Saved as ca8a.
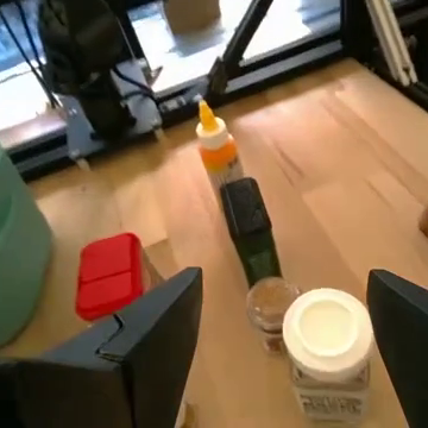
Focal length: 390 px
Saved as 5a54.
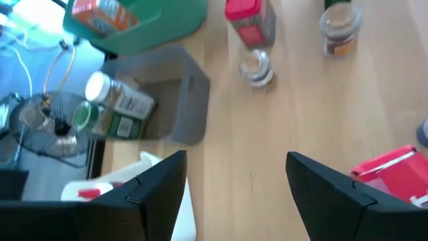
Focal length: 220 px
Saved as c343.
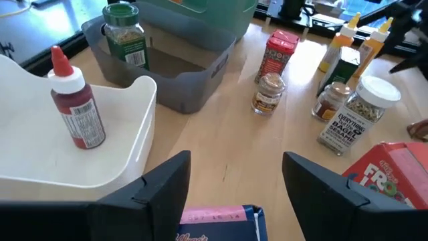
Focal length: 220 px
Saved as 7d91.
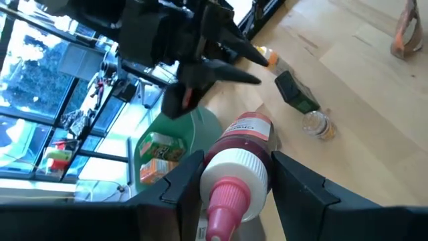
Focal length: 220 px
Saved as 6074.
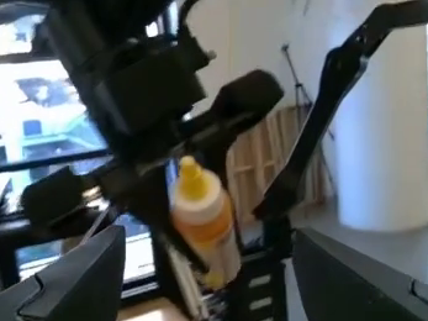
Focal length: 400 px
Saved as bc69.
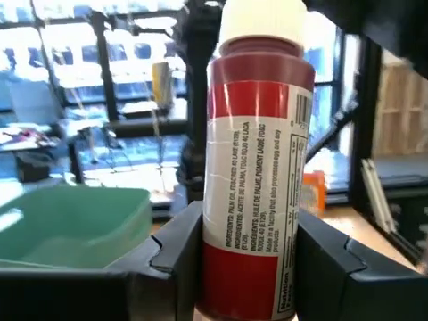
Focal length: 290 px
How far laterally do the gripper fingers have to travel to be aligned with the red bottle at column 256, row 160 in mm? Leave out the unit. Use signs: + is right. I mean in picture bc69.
2
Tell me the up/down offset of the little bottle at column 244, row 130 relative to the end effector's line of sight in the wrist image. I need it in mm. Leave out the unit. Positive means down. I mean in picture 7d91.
-13
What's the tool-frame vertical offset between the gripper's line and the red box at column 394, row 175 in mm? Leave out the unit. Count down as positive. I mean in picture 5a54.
15
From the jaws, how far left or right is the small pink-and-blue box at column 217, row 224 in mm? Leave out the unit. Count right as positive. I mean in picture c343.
-9
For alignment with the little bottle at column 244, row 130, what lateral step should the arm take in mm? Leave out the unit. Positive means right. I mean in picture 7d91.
4
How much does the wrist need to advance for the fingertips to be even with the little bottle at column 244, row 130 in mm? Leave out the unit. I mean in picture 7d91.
7
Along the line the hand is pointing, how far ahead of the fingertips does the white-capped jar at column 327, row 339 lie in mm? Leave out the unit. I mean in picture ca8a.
59
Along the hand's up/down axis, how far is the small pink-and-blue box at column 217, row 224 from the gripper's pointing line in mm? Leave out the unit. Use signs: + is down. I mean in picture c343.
27
